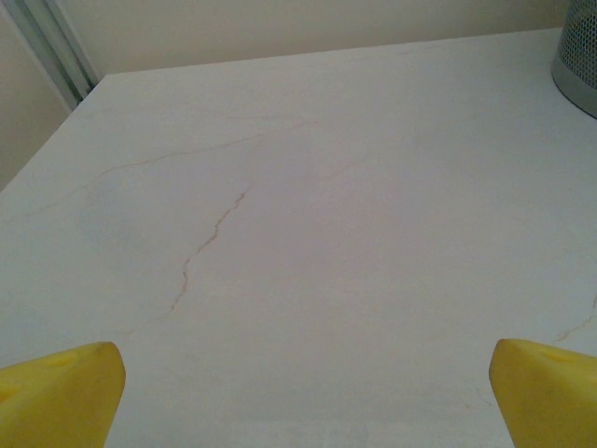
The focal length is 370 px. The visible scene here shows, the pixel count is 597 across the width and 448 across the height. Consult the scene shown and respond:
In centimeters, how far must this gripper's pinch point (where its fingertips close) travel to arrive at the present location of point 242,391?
8.4

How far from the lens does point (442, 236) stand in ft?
0.678

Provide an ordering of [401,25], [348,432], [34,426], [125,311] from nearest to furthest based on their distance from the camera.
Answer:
[34,426], [348,432], [125,311], [401,25]

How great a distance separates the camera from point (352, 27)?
39.5 centimetres

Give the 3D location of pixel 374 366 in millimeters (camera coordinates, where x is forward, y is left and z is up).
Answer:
(163, -34, -64)

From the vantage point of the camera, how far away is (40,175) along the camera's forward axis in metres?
0.303

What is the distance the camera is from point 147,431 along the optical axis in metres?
0.156

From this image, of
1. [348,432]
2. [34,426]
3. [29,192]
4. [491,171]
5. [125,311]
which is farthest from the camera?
[29,192]

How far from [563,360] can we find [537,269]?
127 mm

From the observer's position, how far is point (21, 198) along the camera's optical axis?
0.935ft

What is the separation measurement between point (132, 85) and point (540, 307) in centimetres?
42.1

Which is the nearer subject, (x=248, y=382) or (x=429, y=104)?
(x=248, y=382)

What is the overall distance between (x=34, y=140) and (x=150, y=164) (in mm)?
205

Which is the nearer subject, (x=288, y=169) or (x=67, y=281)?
(x=67, y=281)

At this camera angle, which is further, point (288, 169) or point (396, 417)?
point (288, 169)

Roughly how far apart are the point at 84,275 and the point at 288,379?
5.66 inches

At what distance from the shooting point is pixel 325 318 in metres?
0.182

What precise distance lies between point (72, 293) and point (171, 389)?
0.094 metres

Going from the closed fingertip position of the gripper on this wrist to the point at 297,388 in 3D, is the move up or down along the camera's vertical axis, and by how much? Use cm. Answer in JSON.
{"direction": "down", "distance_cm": 3.8}

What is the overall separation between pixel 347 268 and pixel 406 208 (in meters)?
0.057

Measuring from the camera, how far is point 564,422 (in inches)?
2.71

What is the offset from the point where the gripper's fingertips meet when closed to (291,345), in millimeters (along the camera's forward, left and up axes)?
(81, 5, -23)

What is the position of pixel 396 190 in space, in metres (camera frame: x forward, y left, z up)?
(0.237, -0.063, 0.021)

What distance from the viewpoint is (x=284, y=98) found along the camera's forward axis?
0.338 metres

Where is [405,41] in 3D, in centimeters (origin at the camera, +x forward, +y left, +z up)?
(40.1, -11.7, 20.0)

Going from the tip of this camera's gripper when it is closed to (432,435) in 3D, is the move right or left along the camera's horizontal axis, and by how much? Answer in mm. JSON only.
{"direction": "right", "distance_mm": 50}

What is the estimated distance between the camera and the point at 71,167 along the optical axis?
1.004 ft
